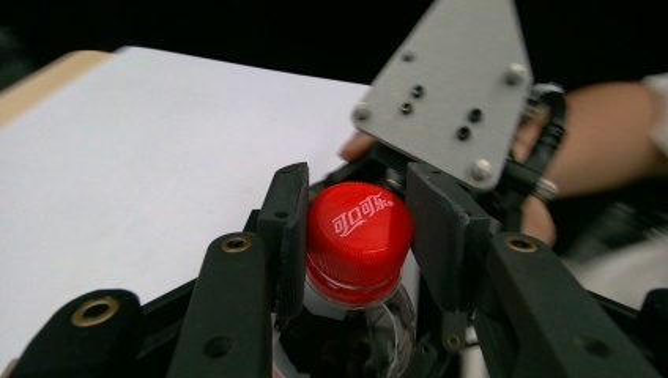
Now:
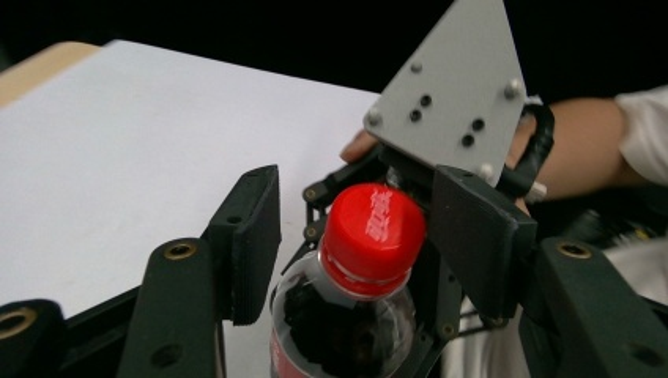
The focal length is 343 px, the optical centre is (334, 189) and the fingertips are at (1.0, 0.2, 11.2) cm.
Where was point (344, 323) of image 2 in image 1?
[337, 334]
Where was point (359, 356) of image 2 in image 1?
[349, 369]
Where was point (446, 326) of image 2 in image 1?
[451, 337]
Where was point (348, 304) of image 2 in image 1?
[338, 315]
